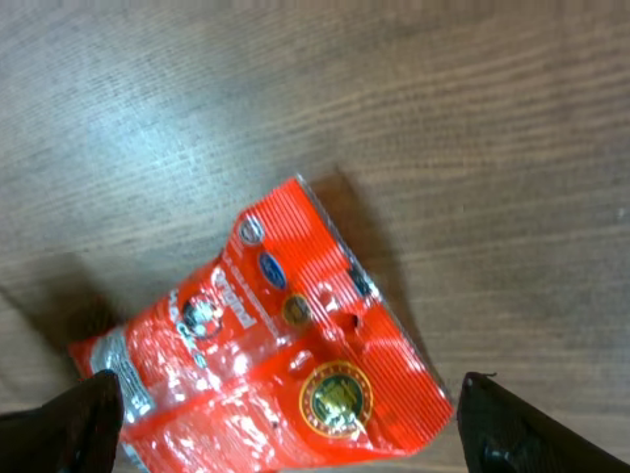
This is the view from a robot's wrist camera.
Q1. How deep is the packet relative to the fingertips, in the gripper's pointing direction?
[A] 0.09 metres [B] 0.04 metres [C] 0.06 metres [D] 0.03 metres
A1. [C] 0.06 metres

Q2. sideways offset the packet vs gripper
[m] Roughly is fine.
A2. Left by 0.01 metres.

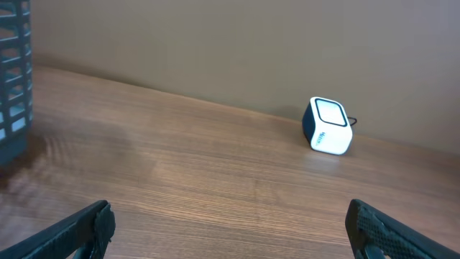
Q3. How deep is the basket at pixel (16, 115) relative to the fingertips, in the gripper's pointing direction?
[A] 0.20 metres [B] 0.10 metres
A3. [A] 0.20 metres

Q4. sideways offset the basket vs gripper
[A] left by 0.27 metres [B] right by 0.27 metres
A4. [A] left by 0.27 metres

